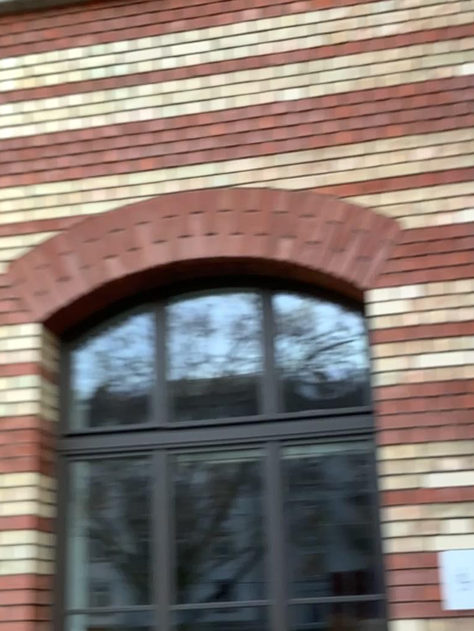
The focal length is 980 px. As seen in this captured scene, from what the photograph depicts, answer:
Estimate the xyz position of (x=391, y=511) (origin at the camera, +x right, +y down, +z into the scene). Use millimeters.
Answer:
(701, 893, 4377)

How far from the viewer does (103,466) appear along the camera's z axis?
4.92 m

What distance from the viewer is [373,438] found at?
15.0ft

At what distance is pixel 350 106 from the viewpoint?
5031mm

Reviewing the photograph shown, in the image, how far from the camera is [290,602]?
4.59 m

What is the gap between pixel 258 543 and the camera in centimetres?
470

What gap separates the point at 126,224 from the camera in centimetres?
504

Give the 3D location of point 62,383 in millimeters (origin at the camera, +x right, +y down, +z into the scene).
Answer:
(-879, 348, 4929)

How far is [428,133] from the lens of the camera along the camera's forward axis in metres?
4.86

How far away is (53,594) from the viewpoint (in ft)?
15.0

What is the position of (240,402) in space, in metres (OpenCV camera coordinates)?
(0.02, 0.45, 4.97)

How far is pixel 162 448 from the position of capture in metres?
4.89
